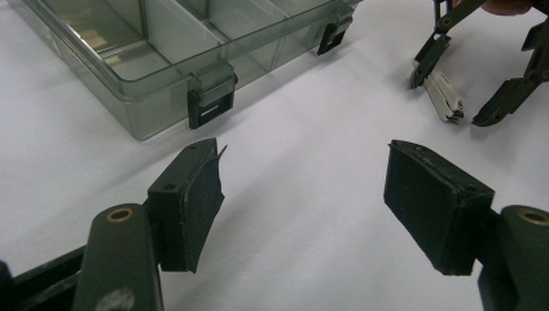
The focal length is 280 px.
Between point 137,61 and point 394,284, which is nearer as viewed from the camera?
point 394,284

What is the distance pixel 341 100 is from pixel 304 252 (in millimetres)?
109

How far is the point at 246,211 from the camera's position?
0.132 metres

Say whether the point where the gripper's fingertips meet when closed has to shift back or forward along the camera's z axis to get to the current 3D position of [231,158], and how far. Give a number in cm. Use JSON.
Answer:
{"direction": "forward", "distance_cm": 3.3}

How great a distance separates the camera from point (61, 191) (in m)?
0.116

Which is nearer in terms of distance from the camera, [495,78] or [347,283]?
[347,283]

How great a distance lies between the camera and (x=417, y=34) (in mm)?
277

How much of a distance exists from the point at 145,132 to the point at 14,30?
0.101m

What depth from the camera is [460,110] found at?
0.202 m

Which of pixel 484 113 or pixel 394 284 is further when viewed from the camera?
pixel 484 113

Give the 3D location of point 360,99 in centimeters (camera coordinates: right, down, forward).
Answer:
(6.2, -4.0, 19.9)

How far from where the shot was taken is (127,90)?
0.104 m

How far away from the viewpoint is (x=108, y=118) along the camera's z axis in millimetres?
139

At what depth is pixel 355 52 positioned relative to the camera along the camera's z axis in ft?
0.754

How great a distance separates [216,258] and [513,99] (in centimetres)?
22.0

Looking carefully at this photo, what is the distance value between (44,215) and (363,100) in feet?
0.620

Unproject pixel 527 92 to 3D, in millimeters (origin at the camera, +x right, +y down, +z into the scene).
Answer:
(174, -42, 190)

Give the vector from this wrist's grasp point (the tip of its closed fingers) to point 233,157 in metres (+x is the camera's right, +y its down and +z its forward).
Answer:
(-0.031, -0.005, 0.033)

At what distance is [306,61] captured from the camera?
0.205 m

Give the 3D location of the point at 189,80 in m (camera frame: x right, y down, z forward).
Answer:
(-0.036, -0.032, 0.122)

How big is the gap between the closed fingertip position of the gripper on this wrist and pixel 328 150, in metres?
0.057

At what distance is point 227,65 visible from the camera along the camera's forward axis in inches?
5.19

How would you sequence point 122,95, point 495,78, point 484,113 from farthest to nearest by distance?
1. point 495,78
2. point 484,113
3. point 122,95

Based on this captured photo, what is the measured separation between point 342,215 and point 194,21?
0.120m

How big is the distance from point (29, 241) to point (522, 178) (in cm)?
28.6

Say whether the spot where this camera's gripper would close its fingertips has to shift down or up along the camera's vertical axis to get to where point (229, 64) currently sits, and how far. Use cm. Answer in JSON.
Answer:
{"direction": "up", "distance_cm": 5.0}

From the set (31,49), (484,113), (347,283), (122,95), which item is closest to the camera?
(122,95)
